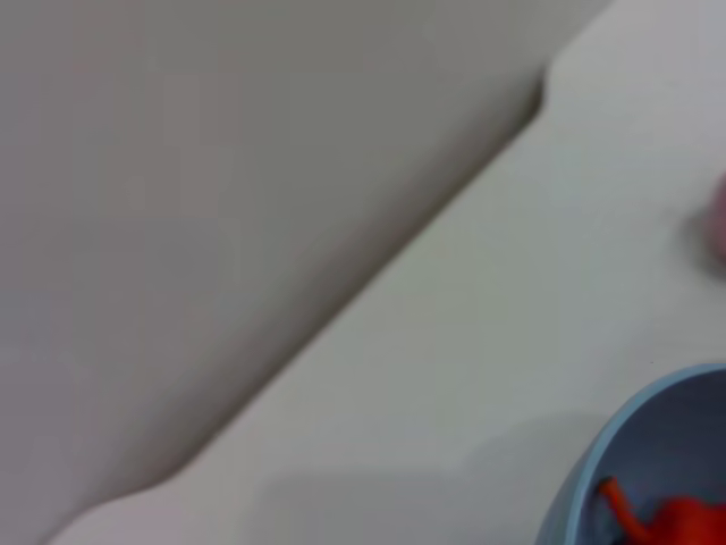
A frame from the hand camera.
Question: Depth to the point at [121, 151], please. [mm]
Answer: 264 mm

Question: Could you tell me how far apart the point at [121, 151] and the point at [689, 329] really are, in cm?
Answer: 27.4 cm

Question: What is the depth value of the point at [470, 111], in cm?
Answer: 44.5 cm

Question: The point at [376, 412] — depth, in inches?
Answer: 13.5 in

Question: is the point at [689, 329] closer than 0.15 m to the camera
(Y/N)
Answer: N

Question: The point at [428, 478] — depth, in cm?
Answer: 31.8 cm

